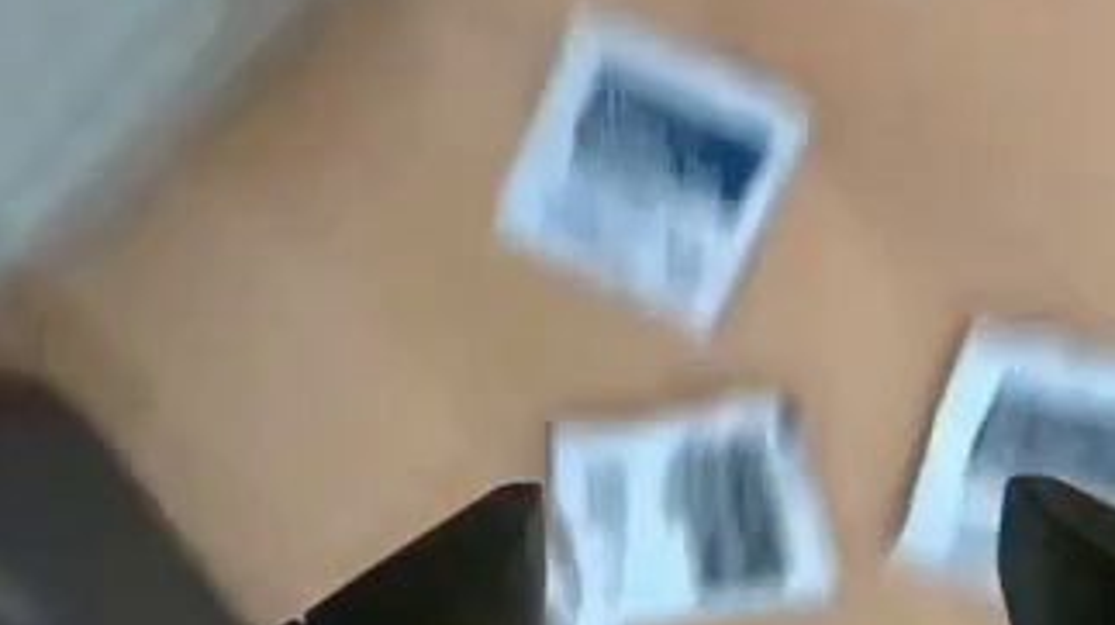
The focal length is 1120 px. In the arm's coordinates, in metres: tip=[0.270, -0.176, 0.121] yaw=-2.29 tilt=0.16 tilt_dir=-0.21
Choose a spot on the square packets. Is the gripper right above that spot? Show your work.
Square packets: pixel (705, 505)
Going straight down, the gripper lands at: (759, 292)
Gap right in the image ≈ -0.010 m
Gap up in the image ≈ -0.046 m
Image right, in the arm's axes = (cos(yaw), sin(yaw)) = (cos(-2.29), sin(-2.29)) = (-0.659, -0.752)
Image up, in the arm's axes = (-sin(yaw), cos(yaw)) = (0.752, -0.659)
Move = gap right × image right + gap up × image up = -0.010 × (-0.659, -0.752) + (-0.046) × (0.752, -0.659) = (-0.028, 0.038) m
New position = tip + move = (0.270, -0.176) + (-0.028, 0.038) = (0.242, -0.138) m
Length of the move = √((-0.028)² + 0.038²) = 0.047 m
Lined up (within 0.02 m)? 0.047 ≥ 0.02, so no
